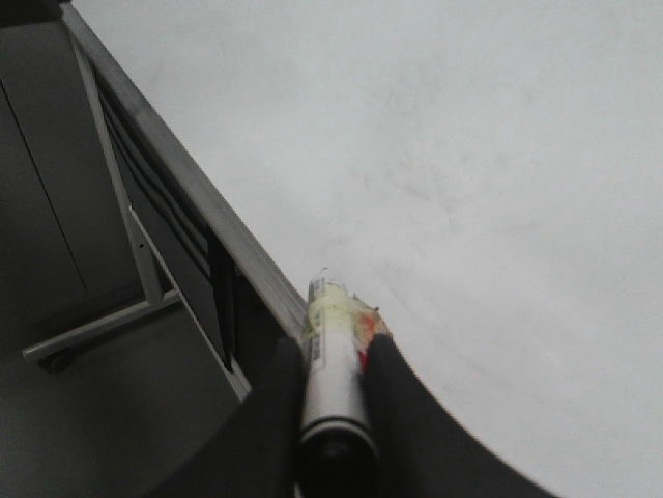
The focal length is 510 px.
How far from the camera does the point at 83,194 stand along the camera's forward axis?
98.5 centimetres

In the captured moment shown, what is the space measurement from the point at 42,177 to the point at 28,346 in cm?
47.6

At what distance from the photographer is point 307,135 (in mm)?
309

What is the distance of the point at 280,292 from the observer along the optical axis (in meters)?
0.293

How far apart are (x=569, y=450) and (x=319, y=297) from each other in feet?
0.418

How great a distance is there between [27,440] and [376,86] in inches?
46.35

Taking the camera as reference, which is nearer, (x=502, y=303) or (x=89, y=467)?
(x=502, y=303)

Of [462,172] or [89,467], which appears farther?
[89,467]

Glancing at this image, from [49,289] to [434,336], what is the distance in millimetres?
1099

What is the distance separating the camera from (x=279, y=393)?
0.086 m

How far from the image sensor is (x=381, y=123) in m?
0.279

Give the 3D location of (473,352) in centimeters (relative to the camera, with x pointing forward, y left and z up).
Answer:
(22.3, -6.1, -5.0)

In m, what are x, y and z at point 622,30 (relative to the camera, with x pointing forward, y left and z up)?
(0.216, -0.121, 0.087)

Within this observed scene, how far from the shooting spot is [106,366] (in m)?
1.223

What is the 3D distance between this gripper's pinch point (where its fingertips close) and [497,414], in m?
0.123

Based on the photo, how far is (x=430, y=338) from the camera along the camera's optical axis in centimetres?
23.6

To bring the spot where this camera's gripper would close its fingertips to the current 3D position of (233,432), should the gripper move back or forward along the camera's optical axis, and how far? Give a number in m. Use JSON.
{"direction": "back", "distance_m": 0.042}

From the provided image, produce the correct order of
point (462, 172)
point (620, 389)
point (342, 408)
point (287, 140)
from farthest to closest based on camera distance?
point (287, 140) > point (462, 172) > point (620, 389) > point (342, 408)

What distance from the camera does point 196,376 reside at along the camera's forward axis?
48.17 inches

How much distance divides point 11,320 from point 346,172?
3.633 ft

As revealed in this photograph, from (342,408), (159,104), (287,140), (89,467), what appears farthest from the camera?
(89,467)

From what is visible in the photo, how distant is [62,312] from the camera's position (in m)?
1.170

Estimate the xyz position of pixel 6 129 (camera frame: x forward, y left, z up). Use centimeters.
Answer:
(82.9, 53.3, 17.6)

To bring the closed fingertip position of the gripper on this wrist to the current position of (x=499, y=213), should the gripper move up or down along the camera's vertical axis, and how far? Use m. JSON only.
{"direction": "up", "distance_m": 0.043}

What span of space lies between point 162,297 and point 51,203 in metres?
0.380

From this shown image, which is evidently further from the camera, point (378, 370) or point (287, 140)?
point (287, 140)

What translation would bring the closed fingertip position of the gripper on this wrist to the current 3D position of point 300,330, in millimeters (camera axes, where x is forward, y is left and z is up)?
(160, 20, -19)
